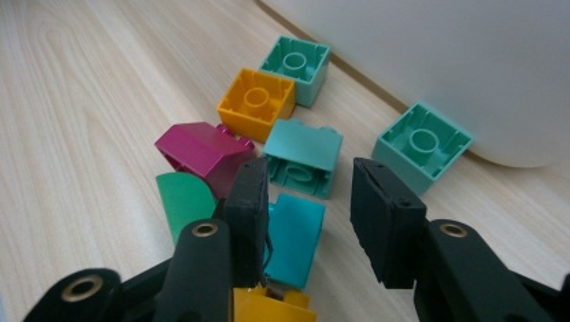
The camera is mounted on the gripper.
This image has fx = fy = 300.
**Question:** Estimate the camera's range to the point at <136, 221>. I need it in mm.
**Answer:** Roughly 149mm.

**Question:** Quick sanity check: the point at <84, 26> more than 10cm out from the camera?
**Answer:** yep

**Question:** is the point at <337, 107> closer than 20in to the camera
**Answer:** yep

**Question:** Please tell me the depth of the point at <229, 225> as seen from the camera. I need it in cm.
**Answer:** Depth: 7.2cm.

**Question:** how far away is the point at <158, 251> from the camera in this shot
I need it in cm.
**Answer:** 14.1cm from the camera.

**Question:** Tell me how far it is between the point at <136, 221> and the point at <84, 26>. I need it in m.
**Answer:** Approximately 0.178m.

